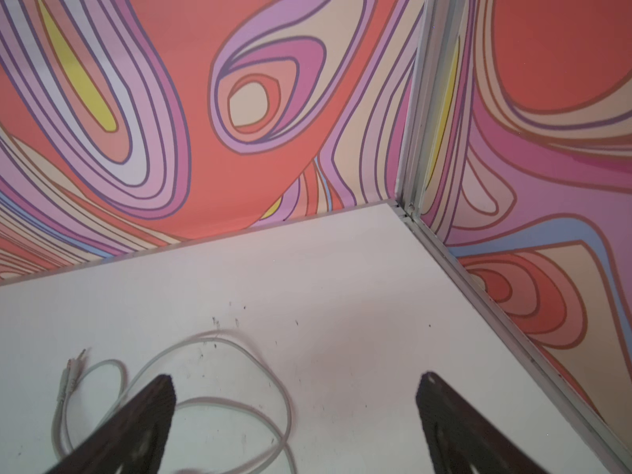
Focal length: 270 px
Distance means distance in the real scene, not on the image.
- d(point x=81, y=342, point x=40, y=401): 6.3 cm
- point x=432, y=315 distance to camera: 31.8 cm
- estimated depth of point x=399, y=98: 42.2 cm
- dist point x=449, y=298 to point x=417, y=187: 22.4 cm
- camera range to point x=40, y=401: 25.9 cm
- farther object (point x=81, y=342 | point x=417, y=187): Point x=417, y=187
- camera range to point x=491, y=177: 34.7 cm
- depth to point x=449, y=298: 33.4 cm
